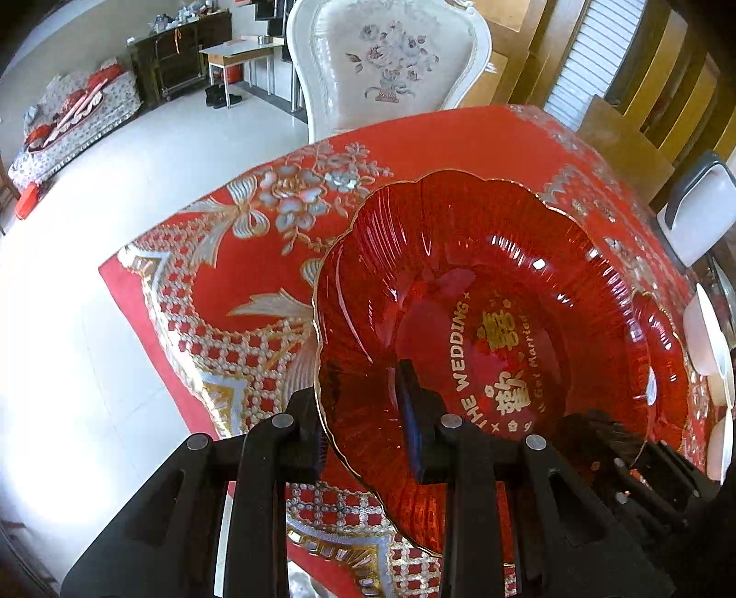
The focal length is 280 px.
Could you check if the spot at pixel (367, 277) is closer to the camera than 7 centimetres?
Nope
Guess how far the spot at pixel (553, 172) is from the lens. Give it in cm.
28.4 centimetres
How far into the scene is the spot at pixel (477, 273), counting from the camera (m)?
0.167 metres
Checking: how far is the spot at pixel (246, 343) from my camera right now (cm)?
13.3 centimetres
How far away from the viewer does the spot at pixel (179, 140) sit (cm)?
138.9 centimetres
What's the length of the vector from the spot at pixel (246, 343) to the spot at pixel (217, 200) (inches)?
4.5 inches
